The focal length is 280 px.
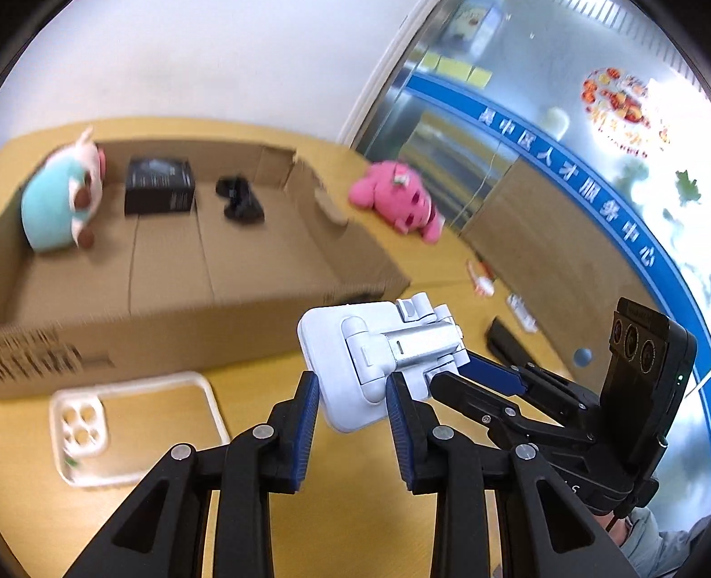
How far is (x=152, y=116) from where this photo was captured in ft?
1.780

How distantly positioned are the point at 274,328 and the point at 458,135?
880 mm

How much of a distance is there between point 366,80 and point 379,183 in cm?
60.7

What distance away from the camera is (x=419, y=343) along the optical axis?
0.147m

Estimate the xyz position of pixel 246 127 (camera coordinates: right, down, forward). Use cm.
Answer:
(-33.8, -51.6, 72.3)

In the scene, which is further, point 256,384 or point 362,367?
point 256,384

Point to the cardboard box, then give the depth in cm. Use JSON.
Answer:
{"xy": [175, 320], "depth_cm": 14.0}

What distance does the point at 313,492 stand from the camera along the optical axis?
16.8 centimetres

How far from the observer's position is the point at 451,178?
0.823 m

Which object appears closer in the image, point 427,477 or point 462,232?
point 427,477

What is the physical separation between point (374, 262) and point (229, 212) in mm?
209

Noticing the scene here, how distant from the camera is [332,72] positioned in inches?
29.69

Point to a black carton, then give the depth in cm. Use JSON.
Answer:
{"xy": [159, 187], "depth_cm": 26.3}

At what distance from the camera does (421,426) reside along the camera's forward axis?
0.075 meters

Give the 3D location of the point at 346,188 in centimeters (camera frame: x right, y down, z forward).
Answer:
(-2.2, -24.2, 64.2)

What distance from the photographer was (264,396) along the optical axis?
0.210 metres

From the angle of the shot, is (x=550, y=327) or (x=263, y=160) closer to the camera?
(x=263, y=160)

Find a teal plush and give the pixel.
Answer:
[58,207]

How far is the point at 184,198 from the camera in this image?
0.298 metres

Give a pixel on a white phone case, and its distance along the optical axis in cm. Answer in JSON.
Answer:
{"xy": [135, 429], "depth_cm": 13.3}

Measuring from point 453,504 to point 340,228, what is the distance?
344mm

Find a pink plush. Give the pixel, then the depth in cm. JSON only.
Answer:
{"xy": [401, 203], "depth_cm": 54.3}
